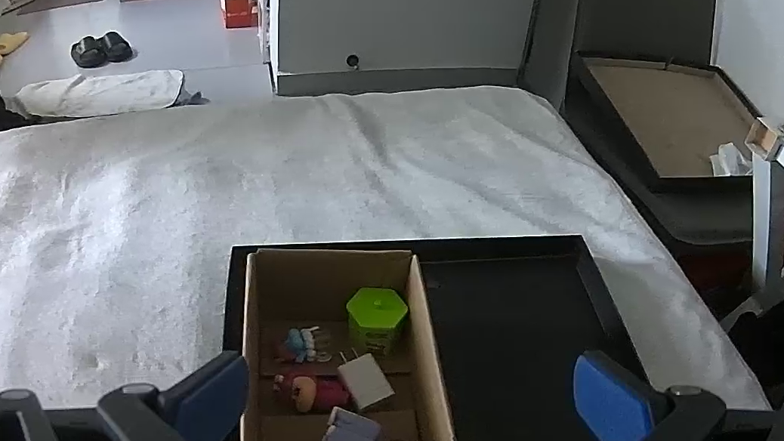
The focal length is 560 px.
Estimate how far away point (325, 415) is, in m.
0.449
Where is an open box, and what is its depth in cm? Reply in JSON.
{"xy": [662, 122], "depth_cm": 92.6}
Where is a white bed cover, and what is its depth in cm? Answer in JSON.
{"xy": [156, 213], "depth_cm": 65.1}
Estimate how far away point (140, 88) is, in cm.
170.9
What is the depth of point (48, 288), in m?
0.527
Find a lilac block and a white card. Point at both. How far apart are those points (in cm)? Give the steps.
Lilac block: at (350, 430), depth ≈ 40.9 cm
White card: at (365, 380), depth ≈ 47.1 cm
Offset across the image ≈ 2.4 cm
Depth offset = 47.1 - 40.9 = 6.2 cm
Distance = √(offset across the image² + depth offset²) = √(2.4² + 6.2²) = 6.6 cm
